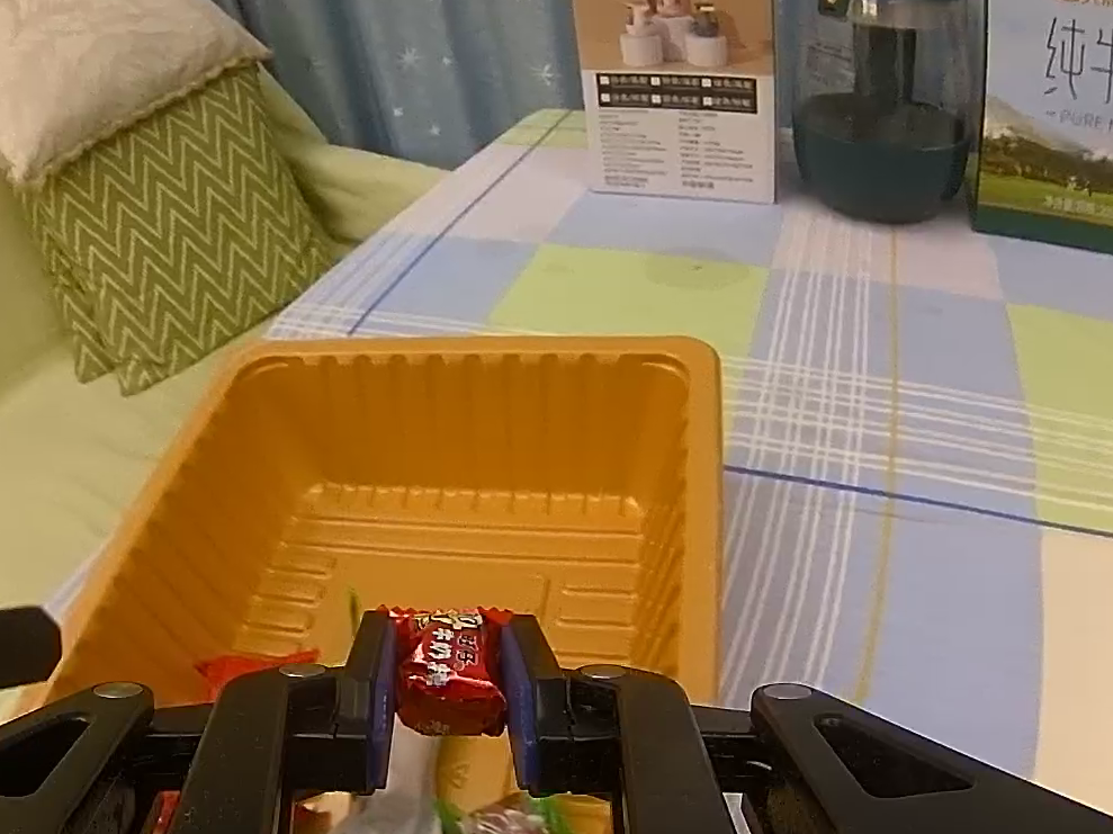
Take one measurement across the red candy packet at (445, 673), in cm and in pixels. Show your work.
Actual span ~ 2.0 cm
Edges: (445, 610), (445, 735)
Span in the image = 735 - 610 = 125 px
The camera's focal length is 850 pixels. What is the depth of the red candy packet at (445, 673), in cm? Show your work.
Depth = focal length * actual span / span in the image = 850 * 2.0 / 125 = 13.6 cm
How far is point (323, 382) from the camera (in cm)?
37.0
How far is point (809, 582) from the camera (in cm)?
30.3
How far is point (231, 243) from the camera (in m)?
1.147
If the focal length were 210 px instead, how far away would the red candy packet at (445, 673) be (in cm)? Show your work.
Depth = focal length * actual span / span in the image = 210 * 2.0 / 125 = 3.4 cm
